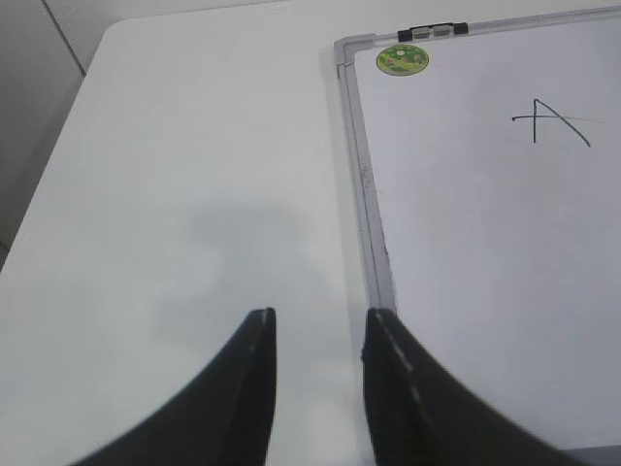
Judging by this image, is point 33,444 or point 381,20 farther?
point 381,20

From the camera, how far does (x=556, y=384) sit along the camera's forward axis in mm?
316

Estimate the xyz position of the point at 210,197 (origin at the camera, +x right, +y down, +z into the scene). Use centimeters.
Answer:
(-9.4, -1.8, 44.7)

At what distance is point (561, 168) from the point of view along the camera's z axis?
0.428 metres

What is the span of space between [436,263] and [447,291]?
0.026 m

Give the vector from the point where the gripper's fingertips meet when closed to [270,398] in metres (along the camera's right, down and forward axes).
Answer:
(-0.012, 0.010, -0.010)

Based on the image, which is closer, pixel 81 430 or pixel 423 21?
pixel 81 430

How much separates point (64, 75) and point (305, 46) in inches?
13.70

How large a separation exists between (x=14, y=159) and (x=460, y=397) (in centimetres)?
72.9

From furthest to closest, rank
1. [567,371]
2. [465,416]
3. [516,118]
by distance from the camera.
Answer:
[516,118]
[567,371]
[465,416]

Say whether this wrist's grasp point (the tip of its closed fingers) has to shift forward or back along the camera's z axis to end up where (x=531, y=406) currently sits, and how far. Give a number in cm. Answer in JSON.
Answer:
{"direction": "forward", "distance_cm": 18.9}

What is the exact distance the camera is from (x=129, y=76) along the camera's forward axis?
578 mm

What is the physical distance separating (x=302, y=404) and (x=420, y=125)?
0.952 ft

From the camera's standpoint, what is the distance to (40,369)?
35.7 centimetres

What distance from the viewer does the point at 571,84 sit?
1.616 ft

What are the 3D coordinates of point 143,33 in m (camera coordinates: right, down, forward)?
(-0.221, -0.242, 0.636)

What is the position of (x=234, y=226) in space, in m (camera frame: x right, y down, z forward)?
(-0.068, 0.008, 0.424)

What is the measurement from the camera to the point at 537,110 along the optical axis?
1.557 ft

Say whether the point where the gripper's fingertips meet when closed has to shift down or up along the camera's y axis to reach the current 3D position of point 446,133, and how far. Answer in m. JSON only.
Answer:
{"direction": "up", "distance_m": 0.113}

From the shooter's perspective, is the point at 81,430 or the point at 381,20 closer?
the point at 81,430

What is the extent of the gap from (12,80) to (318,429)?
58.1cm

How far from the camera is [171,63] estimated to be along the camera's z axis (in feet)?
1.926

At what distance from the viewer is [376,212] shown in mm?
417

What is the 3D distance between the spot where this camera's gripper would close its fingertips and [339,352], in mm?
234

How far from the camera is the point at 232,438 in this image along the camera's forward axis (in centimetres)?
6.8

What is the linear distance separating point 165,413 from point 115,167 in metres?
0.453

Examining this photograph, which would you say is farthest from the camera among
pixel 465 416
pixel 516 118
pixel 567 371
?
pixel 516 118
